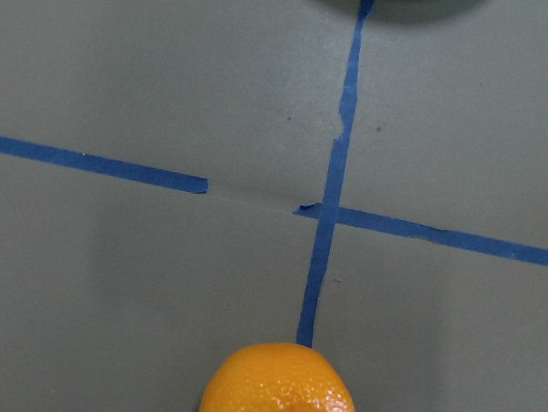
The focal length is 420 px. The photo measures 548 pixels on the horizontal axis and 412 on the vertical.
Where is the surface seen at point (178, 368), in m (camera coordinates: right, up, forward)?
(-0.052, -0.089, 0.228)

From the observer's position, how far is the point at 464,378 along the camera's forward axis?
0.780 feet

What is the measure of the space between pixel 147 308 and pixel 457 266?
0.181m

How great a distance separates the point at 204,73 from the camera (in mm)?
257

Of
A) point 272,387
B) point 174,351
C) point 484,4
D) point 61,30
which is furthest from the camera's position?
point 484,4

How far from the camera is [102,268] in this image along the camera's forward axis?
0.769 feet

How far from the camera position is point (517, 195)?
257 millimetres

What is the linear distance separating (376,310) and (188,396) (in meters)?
0.115

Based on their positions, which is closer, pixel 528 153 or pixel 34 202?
pixel 34 202

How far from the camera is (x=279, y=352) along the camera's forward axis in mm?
196

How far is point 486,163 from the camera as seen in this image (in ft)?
0.850

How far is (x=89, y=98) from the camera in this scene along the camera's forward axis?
250 millimetres

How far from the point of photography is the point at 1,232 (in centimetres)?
23.4

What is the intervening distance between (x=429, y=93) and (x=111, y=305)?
22.9cm

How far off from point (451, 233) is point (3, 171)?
0.266m

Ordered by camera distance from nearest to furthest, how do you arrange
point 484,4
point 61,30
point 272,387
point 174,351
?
point 272,387, point 174,351, point 61,30, point 484,4

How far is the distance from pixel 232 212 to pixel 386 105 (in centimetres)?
11.7

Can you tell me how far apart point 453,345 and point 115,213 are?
8.23 inches

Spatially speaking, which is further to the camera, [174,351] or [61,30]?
[61,30]

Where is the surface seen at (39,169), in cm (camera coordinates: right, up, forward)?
(-13.7, 2.1, 24.1)

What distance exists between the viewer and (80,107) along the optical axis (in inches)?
9.81

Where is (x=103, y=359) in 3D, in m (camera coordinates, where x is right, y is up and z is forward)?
(-0.093, -0.084, 0.226)

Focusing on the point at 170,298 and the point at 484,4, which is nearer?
the point at 170,298
